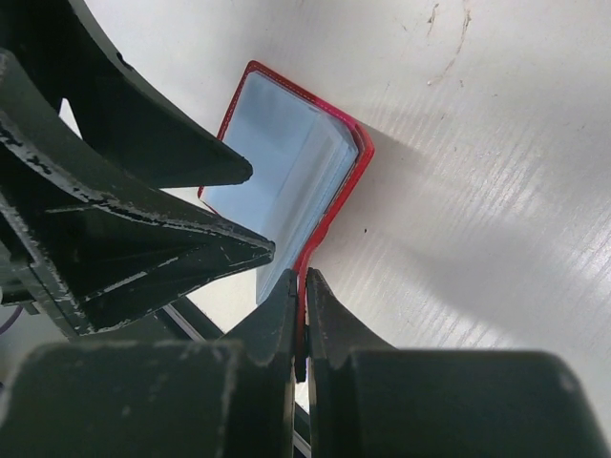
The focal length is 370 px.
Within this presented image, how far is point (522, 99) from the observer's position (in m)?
0.16

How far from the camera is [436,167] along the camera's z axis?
17.9cm

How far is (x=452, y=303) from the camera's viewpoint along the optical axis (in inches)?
7.09

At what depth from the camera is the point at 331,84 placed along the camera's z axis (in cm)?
20.7

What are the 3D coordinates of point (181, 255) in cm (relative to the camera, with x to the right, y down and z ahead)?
(-4.9, 0.8, 14.6)

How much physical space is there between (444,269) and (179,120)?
14.4 cm

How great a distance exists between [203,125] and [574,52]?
217 mm

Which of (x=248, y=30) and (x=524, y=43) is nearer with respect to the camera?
(x=524, y=43)

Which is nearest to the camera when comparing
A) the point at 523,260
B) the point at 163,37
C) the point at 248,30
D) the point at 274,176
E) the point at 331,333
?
the point at 331,333

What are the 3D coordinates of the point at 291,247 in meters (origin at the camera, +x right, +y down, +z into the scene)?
(-0.007, 0.007, 0.186)

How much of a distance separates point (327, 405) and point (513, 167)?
15.1cm

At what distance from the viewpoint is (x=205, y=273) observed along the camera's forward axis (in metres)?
0.16

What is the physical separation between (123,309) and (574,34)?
208 mm

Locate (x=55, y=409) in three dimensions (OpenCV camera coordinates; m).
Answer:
(-0.021, 0.014, 0.030)

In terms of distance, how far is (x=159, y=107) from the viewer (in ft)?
0.54

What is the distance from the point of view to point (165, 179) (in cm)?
19.1

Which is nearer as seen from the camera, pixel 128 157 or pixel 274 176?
pixel 128 157

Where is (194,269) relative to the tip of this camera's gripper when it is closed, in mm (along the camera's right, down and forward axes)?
(-46, -3, 7)

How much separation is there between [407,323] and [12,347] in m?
0.59

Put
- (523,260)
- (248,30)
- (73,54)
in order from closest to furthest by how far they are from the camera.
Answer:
(73,54), (523,260), (248,30)

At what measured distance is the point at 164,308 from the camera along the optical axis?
31.9 cm

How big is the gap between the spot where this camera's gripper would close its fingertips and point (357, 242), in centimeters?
6.5

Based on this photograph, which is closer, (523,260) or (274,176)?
(523,260)

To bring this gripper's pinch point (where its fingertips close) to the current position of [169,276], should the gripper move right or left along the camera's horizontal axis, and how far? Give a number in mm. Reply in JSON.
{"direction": "left", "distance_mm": 55}

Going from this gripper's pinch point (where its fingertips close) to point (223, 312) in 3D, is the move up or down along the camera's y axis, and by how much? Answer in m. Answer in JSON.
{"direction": "down", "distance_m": 0.040}

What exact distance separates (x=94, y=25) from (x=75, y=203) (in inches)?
3.38

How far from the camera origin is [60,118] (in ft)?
0.32
